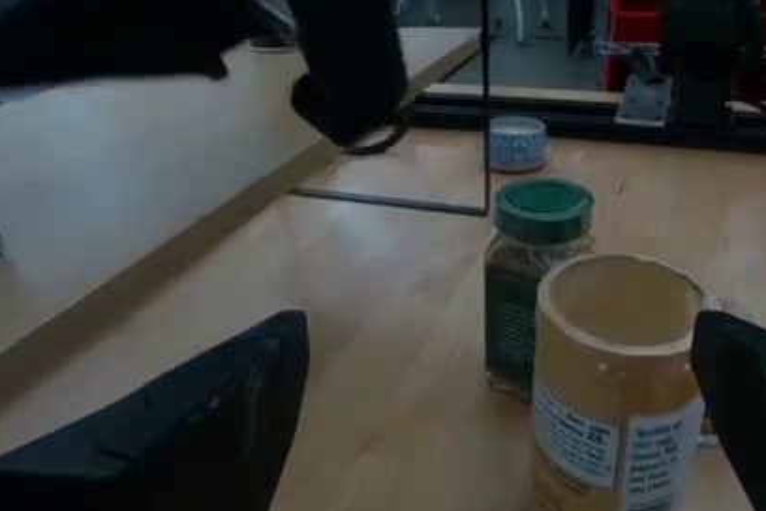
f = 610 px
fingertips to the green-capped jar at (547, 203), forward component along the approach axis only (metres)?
0.170 m
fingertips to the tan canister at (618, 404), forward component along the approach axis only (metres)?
0.062 m
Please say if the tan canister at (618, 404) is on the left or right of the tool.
right
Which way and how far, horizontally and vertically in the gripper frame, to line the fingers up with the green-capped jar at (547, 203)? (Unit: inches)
1.3 in to the right and 1.0 in down
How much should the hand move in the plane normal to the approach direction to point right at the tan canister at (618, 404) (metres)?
0.042 m to the right and 0.057 m down
